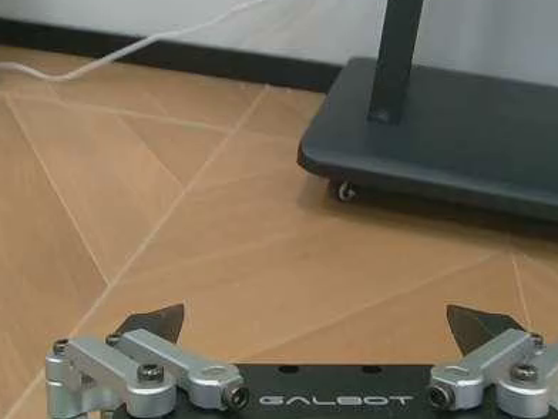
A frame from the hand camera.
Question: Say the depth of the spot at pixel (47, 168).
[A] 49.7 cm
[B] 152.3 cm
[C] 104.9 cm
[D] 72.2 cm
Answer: D

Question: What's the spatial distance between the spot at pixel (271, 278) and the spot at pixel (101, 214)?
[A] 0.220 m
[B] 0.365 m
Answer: A

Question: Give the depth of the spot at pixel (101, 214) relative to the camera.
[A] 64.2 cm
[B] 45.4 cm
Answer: A

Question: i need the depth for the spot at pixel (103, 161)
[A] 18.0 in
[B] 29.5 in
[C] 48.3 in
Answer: B

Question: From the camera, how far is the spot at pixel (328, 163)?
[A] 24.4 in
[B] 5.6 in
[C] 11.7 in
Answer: A

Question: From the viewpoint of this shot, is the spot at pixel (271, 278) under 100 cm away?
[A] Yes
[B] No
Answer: A

